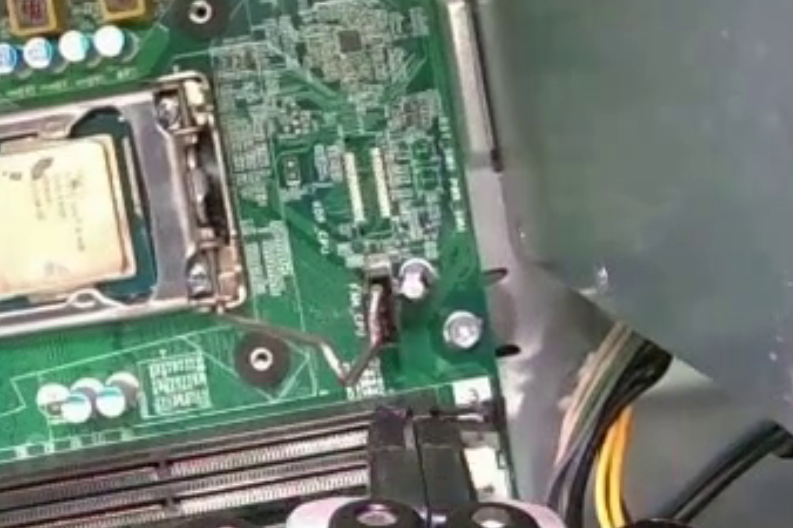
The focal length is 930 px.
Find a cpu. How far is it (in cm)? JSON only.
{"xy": [45, 219], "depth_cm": 19.0}
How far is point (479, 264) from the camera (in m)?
0.208
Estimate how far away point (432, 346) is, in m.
0.200
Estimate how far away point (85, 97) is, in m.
0.195
